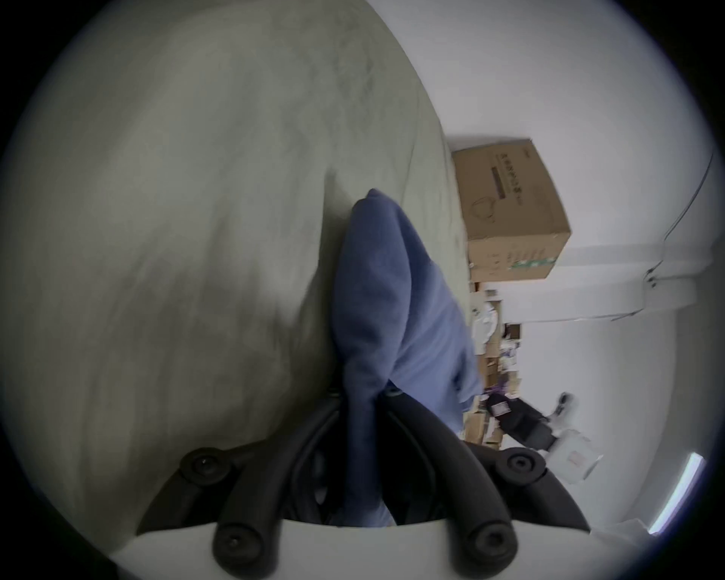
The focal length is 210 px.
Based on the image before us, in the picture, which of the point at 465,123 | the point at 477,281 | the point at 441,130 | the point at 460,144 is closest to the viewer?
the point at 441,130

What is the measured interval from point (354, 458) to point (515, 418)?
0.892 feet

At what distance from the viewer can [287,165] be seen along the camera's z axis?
68mm

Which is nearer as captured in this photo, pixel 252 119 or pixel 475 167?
pixel 252 119

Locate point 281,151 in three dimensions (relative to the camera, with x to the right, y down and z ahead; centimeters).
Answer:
(-3.0, -5.2, 6.5)

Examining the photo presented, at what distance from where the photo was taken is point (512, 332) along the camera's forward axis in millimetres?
2207

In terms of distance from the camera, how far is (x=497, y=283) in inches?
95.97

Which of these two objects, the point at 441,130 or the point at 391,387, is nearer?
the point at 391,387

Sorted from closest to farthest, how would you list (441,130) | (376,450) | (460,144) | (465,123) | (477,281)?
(376,450)
(441,130)
(465,123)
(460,144)
(477,281)

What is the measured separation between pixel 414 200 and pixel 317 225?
0.489 feet

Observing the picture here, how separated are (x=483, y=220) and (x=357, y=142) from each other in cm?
90.1

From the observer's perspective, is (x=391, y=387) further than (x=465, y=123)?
No

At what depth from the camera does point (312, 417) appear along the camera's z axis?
70 millimetres

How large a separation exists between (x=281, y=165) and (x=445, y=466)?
111 mm

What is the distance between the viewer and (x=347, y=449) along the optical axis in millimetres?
73

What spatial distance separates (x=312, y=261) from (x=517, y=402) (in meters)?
0.323

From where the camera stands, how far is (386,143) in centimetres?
14.6

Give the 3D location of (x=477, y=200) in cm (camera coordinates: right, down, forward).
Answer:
(52.8, -41.7, 84.1)

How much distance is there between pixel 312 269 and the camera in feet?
0.267

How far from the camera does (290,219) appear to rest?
0.072 meters

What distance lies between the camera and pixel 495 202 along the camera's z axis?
2.596 feet

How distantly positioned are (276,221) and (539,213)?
1.033 metres

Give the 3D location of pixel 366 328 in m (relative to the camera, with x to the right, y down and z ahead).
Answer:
(0.001, 0.015, 0.087)
